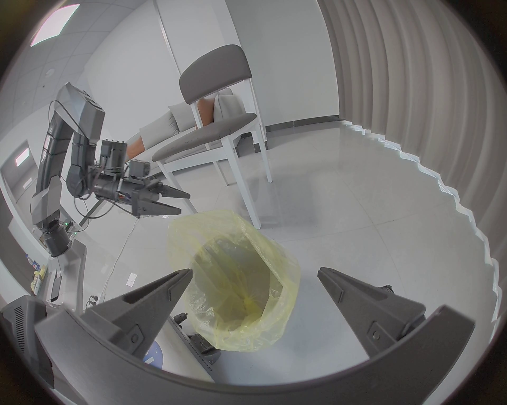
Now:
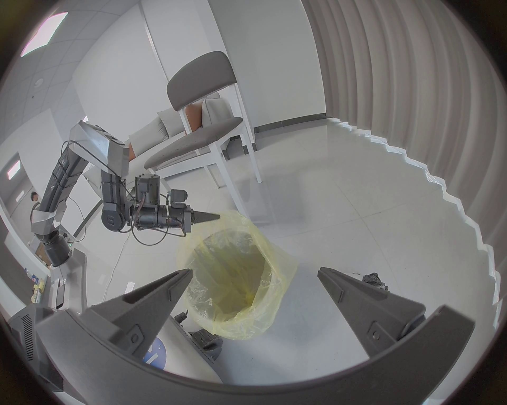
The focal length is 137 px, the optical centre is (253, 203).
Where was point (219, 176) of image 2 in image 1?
[229, 173]
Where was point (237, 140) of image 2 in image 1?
[248, 139]
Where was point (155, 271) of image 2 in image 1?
[158, 266]
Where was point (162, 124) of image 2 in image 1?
[173, 118]
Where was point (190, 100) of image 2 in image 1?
[202, 94]
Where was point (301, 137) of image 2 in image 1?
[313, 138]
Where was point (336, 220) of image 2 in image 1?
[348, 226]
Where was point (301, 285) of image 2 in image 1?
[308, 292]
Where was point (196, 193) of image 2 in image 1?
[204, 190]
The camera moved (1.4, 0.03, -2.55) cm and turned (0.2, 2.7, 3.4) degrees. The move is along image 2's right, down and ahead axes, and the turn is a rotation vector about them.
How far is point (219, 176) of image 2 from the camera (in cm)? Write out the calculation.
In image 1: (229, 173)
Lens distortion: small
Without the rotation = (229, 173) rotated by (-0.2, -2.7, -3.4) degrees = (221, 175)
Shift in x = 221 - 219 = 2 px, too small to triangulate
Depth ~ 117.8 cm
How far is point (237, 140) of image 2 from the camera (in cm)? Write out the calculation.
In image 1: (248, 139)
Lens distortion: small
Without the rotation = (248, 139) rotated by (-0.2, -2.7, -3.4) degrees = (238, 140)
Shift in x = 238 - 237 = 1 px, too small to triangulate
Depth ~ 191.6 cm
